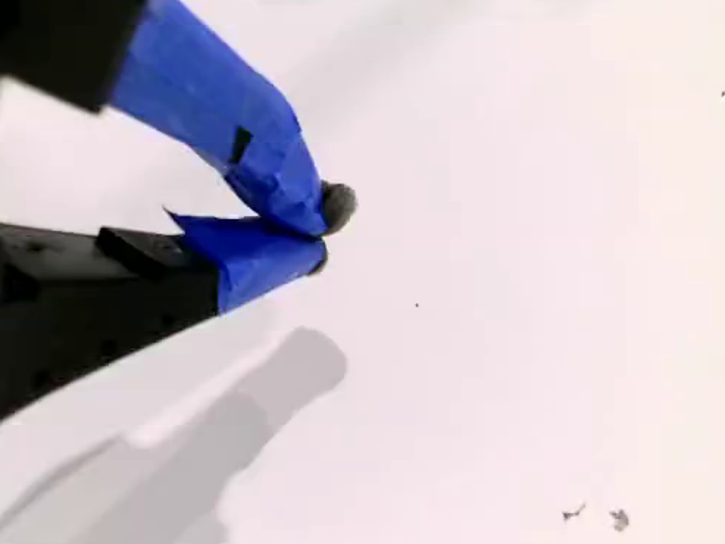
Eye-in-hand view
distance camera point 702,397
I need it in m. 0.115
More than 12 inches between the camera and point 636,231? No.
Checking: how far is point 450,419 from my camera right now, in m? 0.124
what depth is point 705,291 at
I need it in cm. 13.3
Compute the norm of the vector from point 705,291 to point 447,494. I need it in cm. 7.3
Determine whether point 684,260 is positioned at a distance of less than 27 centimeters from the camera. Yes.
